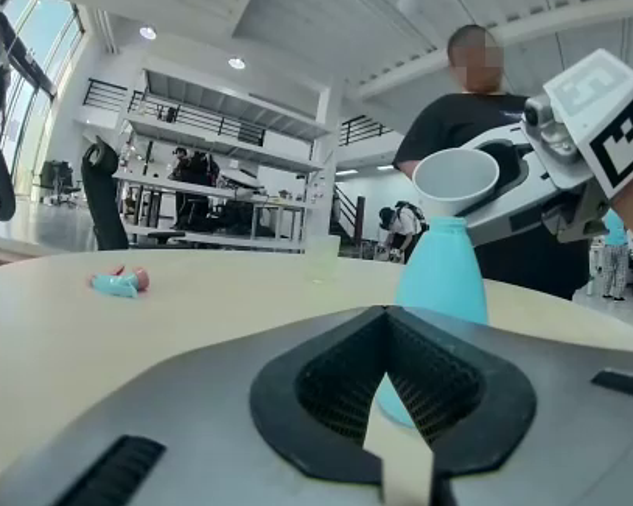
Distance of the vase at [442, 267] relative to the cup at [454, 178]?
4.4 in.

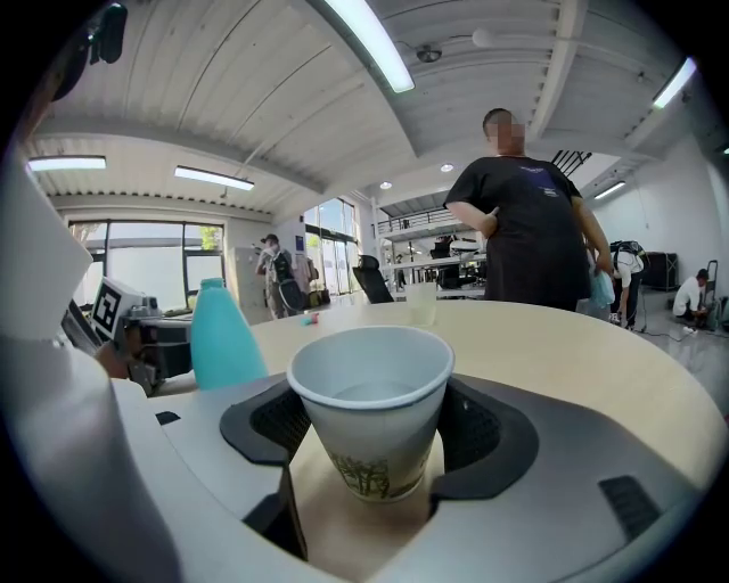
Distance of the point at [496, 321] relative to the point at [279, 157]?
126.2 in.

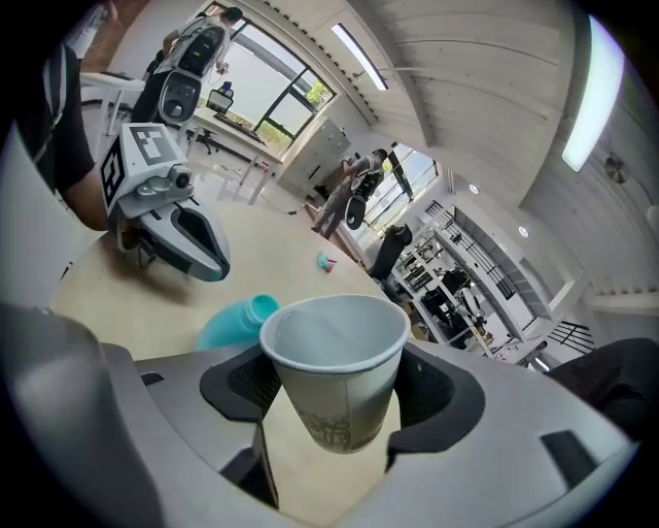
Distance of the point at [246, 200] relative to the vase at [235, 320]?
96.4 in.

